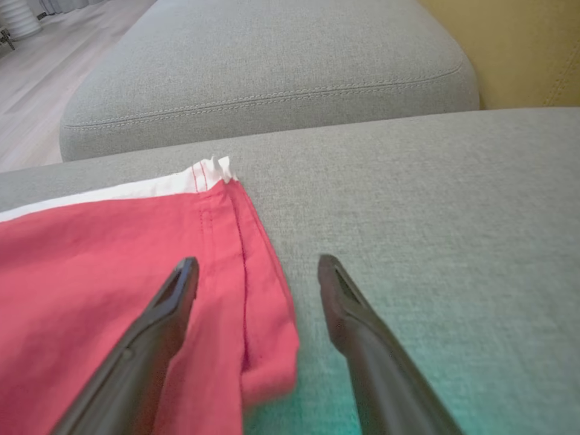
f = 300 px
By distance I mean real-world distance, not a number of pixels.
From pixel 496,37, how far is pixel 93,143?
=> 49.3 cm.
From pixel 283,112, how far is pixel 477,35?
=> 26.7 cm.
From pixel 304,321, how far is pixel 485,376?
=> 6.1 cm.
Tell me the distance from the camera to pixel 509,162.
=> 18.0 cm.
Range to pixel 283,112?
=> 34.0 cm.
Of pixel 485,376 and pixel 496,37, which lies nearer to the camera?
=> Pixel 485,376.
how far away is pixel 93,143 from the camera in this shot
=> 35.4 cm.
